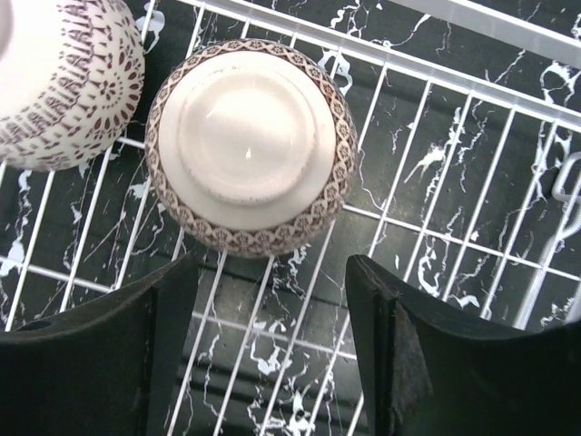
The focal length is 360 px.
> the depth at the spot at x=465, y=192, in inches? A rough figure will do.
around 10 inches
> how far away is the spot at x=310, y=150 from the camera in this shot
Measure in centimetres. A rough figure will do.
around 14 centimetres
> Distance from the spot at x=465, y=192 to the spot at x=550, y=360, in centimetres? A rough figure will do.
around 23 centimetres
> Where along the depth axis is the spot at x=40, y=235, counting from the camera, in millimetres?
around 241 millimetres
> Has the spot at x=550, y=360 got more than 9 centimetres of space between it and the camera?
no
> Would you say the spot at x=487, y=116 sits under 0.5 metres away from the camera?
yes
